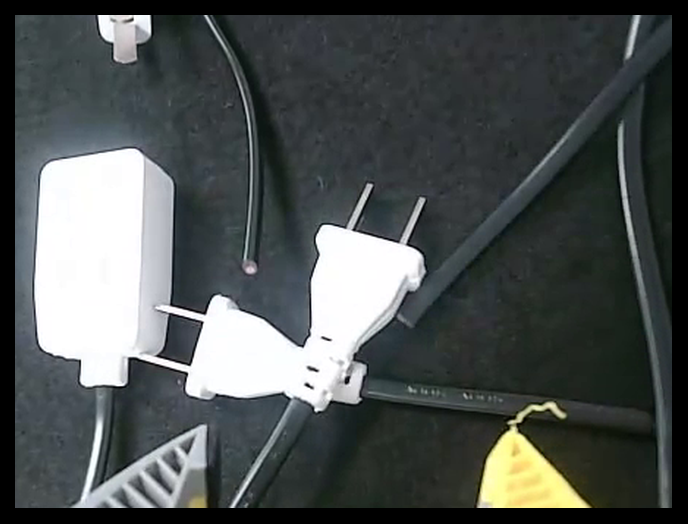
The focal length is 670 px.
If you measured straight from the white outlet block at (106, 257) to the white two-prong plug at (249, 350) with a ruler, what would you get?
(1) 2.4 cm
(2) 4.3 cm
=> (2)
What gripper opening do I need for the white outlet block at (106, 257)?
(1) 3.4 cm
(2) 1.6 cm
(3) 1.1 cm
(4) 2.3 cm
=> (1)
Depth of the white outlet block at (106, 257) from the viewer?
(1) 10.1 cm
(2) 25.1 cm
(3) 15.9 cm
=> (3)
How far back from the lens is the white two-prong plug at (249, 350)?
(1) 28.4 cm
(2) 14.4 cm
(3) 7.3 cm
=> (2)
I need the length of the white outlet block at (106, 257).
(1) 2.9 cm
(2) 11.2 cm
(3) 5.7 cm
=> (3)
